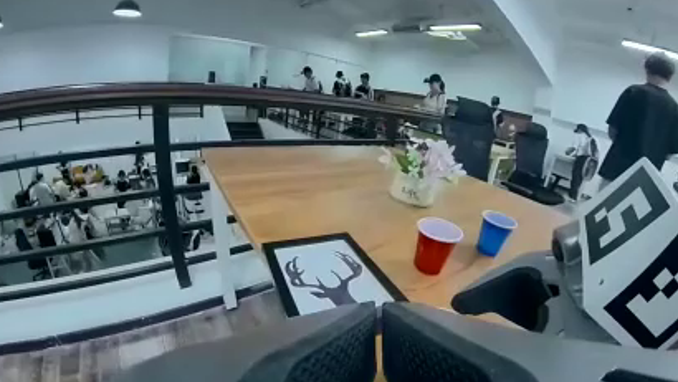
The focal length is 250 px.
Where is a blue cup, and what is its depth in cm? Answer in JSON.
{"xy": [496, 227], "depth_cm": 45.8}
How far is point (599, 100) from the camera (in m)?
3.766
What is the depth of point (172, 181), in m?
0.836
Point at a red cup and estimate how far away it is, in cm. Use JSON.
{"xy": [430, 257], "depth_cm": 38.6}
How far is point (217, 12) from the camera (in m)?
4.113
